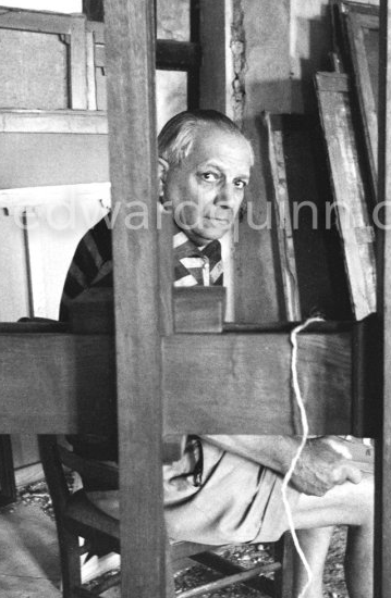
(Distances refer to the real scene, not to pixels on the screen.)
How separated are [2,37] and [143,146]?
2.61 metres

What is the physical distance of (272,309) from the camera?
4.09 m

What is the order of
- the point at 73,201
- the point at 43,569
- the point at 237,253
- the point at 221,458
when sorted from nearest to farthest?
1. the point at 221,458
2. the point at 43,569
3. the point at 73,201
4. the point at 237,253

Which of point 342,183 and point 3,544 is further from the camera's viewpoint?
point 342,183

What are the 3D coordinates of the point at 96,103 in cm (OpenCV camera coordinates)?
(-45, -89, 356)

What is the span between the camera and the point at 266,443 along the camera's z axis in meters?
1.64

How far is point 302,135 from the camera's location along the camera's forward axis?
3973 mm

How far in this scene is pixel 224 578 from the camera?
1.97 meters

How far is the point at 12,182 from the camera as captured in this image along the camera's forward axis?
332 centimetres

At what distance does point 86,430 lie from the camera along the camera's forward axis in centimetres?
110

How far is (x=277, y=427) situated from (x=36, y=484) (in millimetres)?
2574

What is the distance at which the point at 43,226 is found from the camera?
11.2 feet

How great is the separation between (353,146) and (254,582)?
238 cm

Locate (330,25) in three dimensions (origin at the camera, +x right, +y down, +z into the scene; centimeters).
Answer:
(70, -143, 403)

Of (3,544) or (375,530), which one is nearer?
(375,530)

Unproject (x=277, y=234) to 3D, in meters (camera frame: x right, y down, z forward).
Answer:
(0.41, -0.33, 3.99)

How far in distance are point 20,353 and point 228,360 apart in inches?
11.2

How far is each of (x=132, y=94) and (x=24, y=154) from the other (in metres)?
2.50

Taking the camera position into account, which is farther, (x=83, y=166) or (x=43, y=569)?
(x=83, y=166)

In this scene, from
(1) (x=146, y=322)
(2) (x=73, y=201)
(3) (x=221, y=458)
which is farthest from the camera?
(2) (x=73, y=201)

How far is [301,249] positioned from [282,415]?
2.97m

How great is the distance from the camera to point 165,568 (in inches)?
42.6

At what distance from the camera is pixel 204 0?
4140mm
